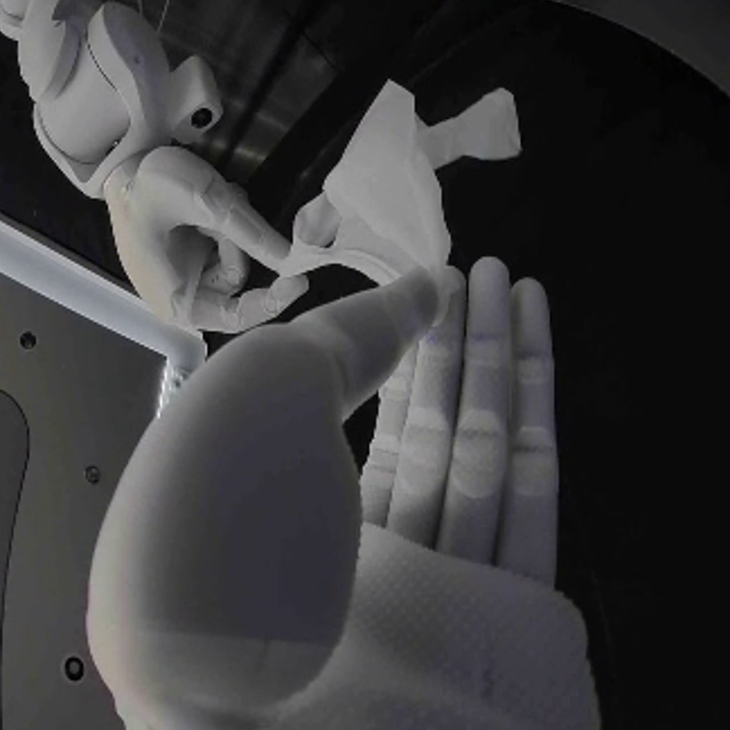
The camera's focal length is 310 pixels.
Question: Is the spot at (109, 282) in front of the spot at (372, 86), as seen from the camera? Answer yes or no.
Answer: no

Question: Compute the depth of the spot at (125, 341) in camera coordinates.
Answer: 116 cm

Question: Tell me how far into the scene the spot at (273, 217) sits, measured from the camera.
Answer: 116 cm

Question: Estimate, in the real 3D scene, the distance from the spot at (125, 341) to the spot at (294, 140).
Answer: 107 cm

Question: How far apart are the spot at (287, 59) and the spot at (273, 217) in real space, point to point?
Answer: 50 cm

